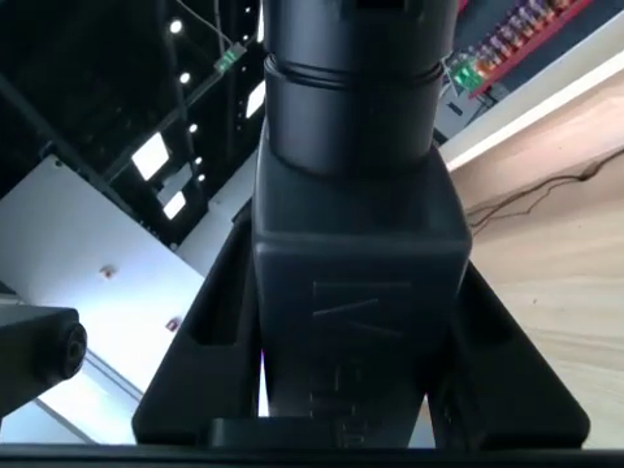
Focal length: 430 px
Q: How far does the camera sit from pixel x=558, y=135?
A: About 32.2 in.
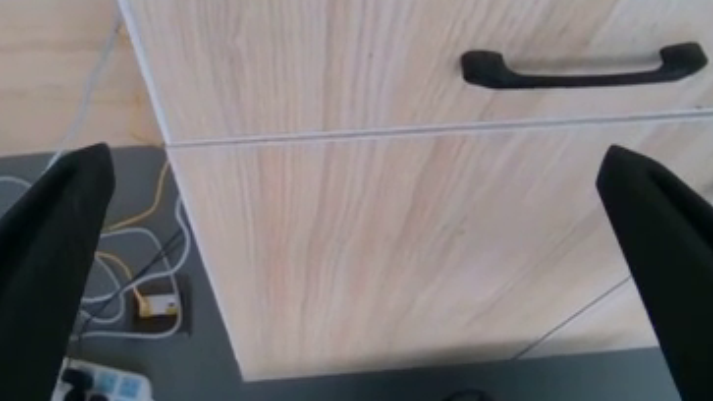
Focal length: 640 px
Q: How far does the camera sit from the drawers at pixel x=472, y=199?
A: About 19.7 in.
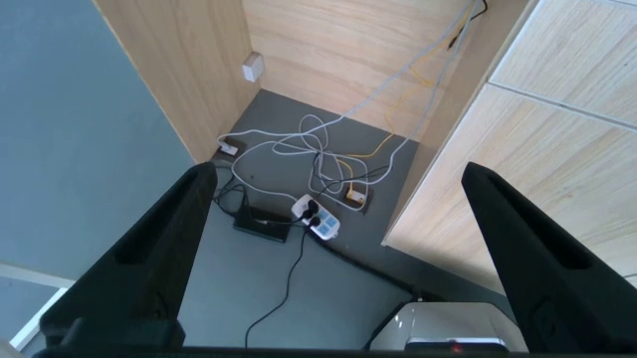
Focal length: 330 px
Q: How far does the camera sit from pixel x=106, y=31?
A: About 31.5 in.
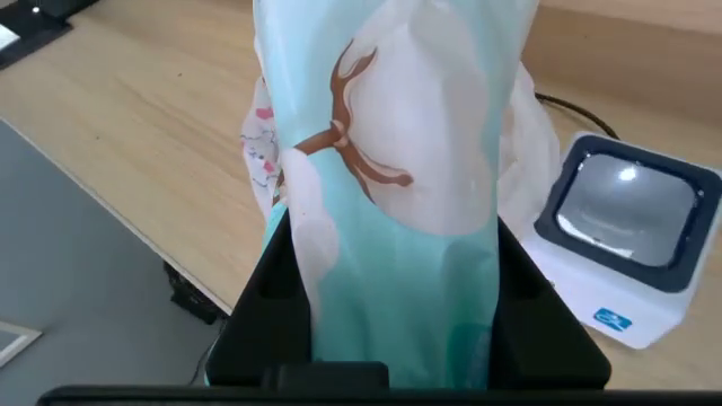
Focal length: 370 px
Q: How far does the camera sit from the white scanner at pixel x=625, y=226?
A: About 8.9 in.
